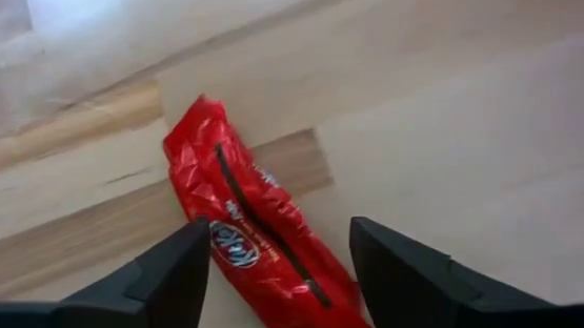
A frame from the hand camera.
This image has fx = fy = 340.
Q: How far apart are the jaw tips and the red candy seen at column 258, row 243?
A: approximately 9 millimetres
